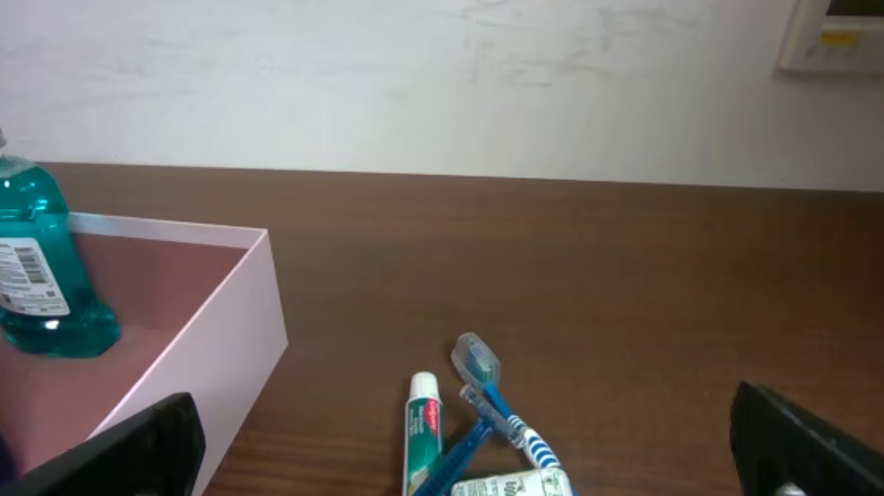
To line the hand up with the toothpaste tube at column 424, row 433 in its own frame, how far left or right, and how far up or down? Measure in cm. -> Left: 1.2 cm, down: 13.6 cm
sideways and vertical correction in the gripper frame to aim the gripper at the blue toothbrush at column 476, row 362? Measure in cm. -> Right: 1.8 cm, down: 13.4 cm
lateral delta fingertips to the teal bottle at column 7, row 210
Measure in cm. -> Left: 24.2 cm
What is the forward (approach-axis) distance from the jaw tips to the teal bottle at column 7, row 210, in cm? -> 18.4 cm
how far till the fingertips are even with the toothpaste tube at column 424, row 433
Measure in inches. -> 5.0 in
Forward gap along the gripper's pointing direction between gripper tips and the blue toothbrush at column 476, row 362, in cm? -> 18.4 cm
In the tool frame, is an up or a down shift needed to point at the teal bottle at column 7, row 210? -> Down
